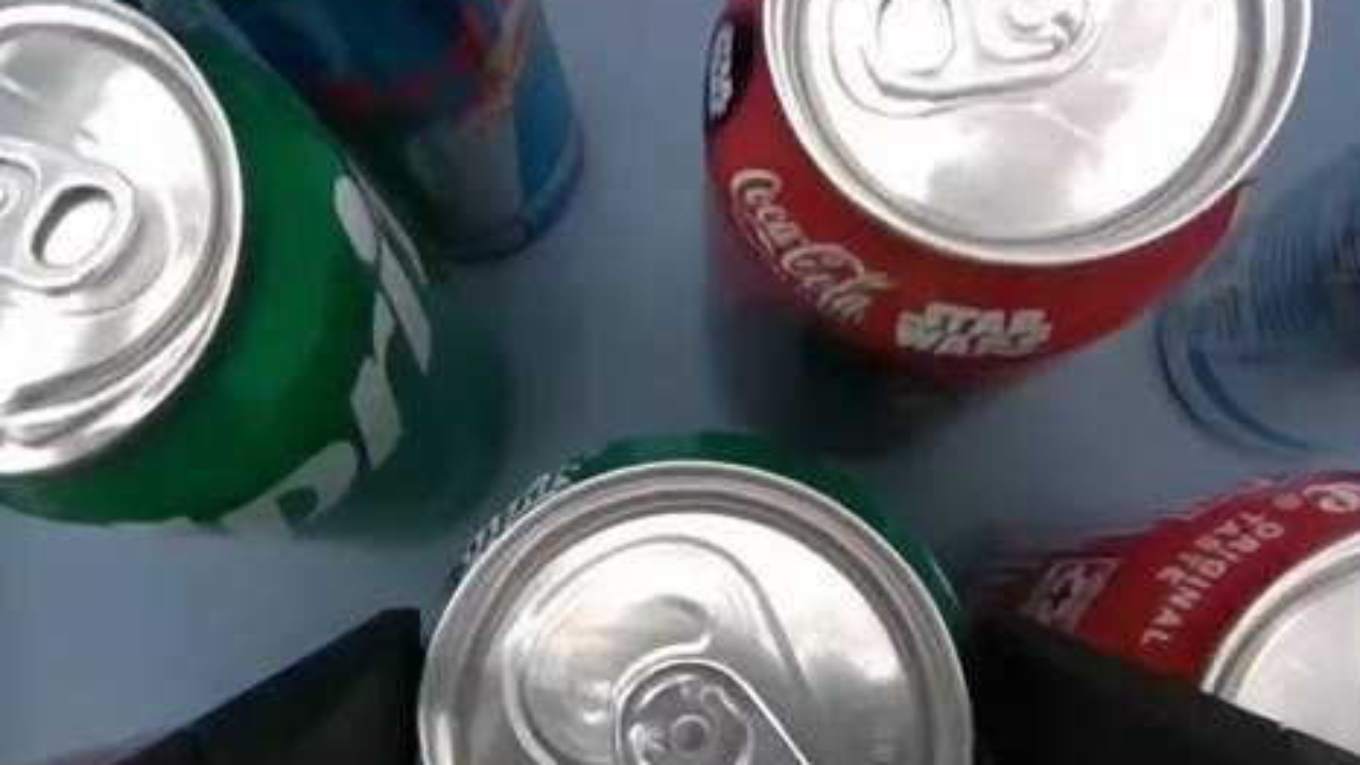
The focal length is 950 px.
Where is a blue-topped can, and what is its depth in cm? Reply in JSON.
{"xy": [404, 91], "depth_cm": 14.6}
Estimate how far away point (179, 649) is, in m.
0.213
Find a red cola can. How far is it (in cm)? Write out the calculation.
Location: (993, 121)
Edge pixels: (707, 182), (1241, 182)
Size in pixels = 1241 - 707 = 534 px
Physical size ≈ 5.3 cm
Distance = focal length · physical size / size in pixels = 950 · 5.3 / 534 = 9.4 cm
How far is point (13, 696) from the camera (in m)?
0.215
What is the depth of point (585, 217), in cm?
21.2
